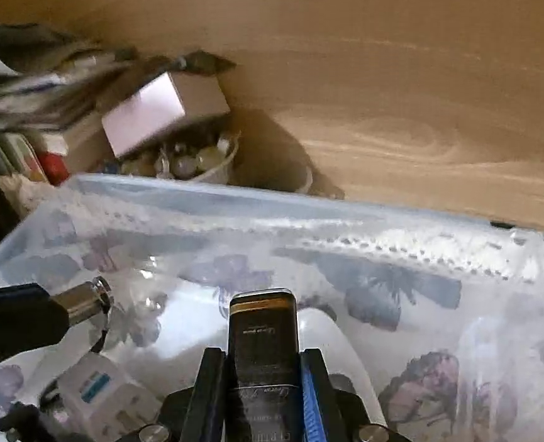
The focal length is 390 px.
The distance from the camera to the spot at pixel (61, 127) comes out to 24.8 centimetres.
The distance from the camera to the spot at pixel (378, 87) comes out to 26.3 centimetres.
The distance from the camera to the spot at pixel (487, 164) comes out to 26.3 centimetres.
